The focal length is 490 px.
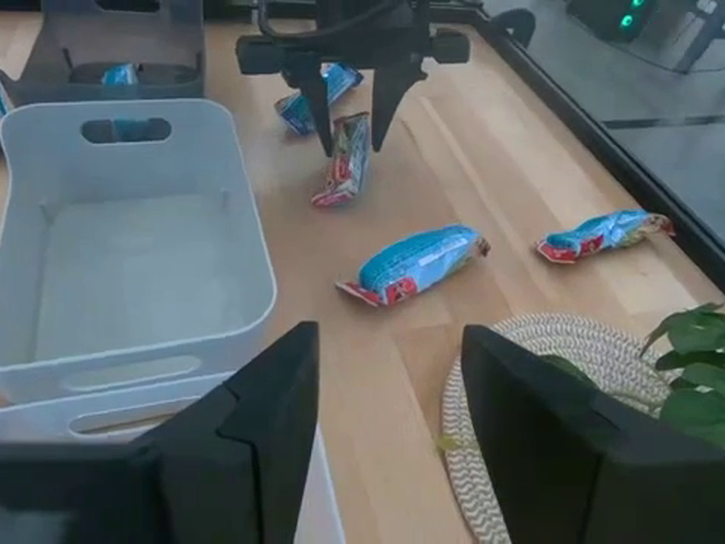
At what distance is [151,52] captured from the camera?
48.8 centimetres

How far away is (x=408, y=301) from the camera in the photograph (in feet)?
1.147

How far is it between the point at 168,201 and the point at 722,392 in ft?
1.186

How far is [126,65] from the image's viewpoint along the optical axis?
0.460 m

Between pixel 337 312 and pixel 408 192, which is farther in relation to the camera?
pixel 408 192

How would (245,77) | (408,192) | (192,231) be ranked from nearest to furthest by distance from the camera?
(192,231) → (408,192) → (245,77)

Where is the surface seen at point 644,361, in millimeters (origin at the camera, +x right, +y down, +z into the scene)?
(189, 60, 334)

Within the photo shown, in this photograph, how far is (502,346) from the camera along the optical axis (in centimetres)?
9.4

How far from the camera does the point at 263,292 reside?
0.273m

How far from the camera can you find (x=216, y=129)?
13.27 inches

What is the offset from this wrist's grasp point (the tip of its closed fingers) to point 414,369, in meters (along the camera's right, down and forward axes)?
(0.026, 0.043, 0.203)

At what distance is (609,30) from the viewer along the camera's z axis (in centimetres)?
321.6

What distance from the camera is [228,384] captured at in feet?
0.245

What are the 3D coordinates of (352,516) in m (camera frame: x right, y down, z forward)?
(-0.005, 0.123, 0.247)

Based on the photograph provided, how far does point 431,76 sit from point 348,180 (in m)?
0.259

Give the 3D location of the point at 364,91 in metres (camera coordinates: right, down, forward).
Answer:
(0.002, -0.196, 0.534)

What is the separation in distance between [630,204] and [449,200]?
186 mm

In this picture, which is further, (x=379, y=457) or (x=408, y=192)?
(x=408, y=192)

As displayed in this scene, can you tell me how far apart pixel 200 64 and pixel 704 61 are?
145.98 inches

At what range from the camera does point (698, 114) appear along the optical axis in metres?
2.713

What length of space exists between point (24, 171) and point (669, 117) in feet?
10.052

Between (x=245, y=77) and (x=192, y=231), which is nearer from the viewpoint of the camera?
(x=192, y=231)

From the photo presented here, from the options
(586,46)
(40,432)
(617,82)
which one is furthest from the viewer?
(586,46)

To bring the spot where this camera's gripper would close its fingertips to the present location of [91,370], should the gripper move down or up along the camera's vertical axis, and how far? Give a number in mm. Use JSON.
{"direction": "down", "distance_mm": 23}

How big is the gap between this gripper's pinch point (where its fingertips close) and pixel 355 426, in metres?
0.185

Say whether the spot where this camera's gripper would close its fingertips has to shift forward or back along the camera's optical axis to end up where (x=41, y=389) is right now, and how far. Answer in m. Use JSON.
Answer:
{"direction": "forward", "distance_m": 0.093}

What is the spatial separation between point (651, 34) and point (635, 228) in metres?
3.609
